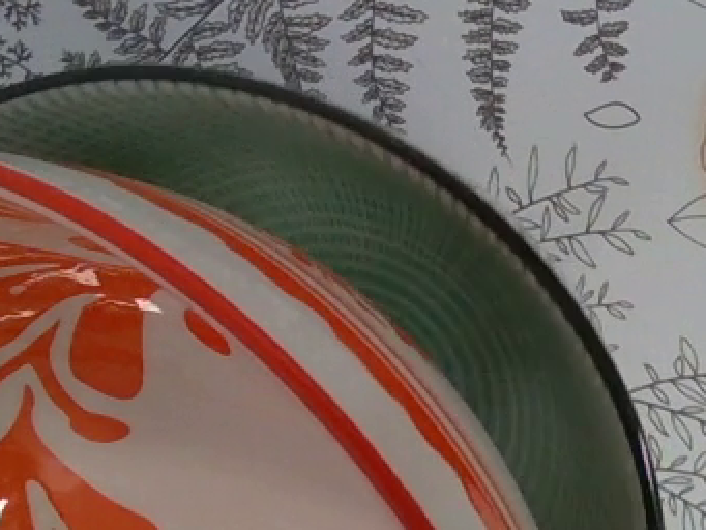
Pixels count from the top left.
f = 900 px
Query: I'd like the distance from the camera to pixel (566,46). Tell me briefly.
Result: The camera sees pixel (566,46) at a depth of 15.3 centimeters.
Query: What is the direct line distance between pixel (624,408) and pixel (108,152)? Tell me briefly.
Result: As the crow flies, pixel (624,408) to pixel (108,152) is 9.9 centimeters.
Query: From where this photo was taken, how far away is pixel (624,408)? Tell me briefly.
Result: Looking through the camera, pixel (624,408) is about 15.6 centimeters away.
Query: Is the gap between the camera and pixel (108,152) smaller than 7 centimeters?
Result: Nope
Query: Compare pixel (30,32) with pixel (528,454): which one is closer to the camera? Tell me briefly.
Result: For pixel (30,32) versus pixel (528,454), closer to the camera is pixel (528,454).
